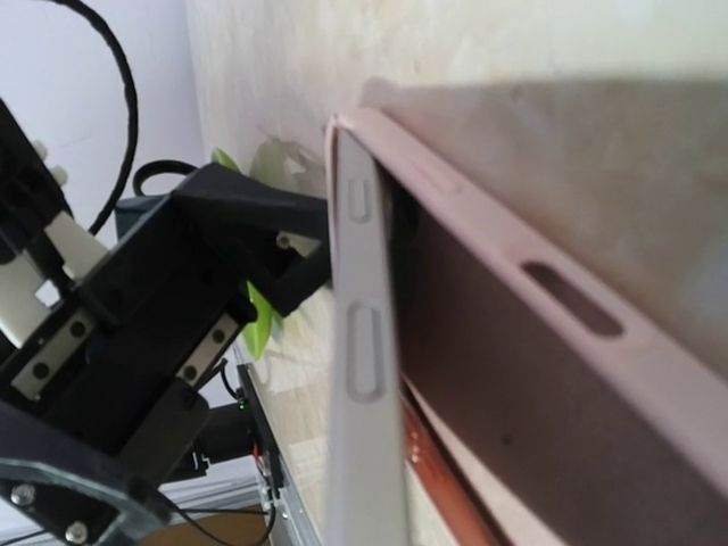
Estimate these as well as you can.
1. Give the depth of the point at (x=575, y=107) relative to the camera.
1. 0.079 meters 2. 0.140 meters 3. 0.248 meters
1
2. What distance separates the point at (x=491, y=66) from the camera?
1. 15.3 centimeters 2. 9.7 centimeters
2
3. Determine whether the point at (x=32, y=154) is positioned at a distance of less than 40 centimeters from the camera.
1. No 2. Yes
2
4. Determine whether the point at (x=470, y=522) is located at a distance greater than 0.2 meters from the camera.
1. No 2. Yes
1
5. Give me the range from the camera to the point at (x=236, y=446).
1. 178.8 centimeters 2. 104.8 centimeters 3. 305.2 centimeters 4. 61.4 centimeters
4
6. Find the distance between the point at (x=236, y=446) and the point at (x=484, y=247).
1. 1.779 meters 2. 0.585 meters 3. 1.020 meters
2
